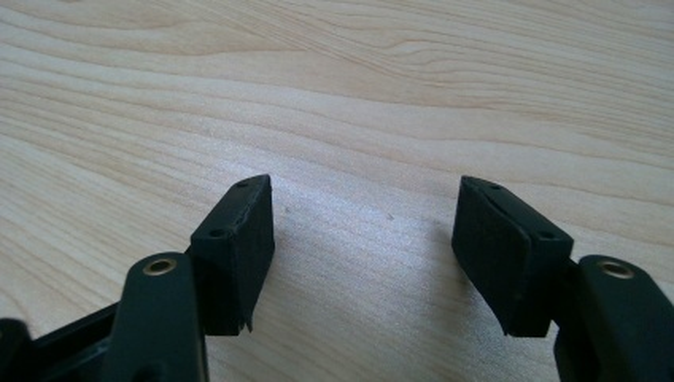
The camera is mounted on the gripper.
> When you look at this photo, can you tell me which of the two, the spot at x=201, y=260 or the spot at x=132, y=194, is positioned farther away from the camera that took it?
the spot at x=132, y=194
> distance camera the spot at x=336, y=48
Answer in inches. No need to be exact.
6 inches
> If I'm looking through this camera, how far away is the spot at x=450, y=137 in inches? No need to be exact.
5 inches
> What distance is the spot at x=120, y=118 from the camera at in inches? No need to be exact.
5 inches
